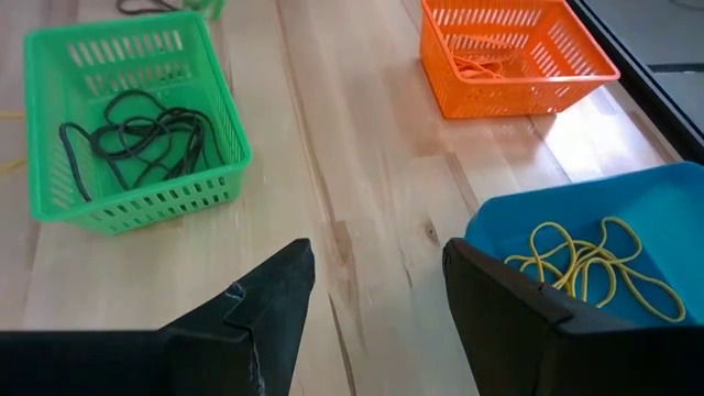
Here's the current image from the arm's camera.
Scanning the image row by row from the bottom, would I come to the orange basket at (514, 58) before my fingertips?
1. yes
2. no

2

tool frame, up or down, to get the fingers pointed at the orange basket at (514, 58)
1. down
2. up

2

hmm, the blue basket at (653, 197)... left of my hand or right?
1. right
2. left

1

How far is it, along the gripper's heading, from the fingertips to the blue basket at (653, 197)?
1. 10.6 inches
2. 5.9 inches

2

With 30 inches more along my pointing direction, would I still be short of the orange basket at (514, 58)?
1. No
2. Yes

1

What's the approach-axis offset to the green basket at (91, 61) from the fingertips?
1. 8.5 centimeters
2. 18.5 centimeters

2

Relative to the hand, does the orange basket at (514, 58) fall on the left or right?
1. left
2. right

2

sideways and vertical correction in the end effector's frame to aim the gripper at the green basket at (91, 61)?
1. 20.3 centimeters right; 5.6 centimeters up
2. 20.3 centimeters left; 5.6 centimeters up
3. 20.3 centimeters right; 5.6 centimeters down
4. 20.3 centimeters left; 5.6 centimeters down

2

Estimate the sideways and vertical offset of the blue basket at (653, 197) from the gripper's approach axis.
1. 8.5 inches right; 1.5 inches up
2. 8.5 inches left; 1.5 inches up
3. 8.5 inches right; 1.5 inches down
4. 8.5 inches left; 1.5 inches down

3

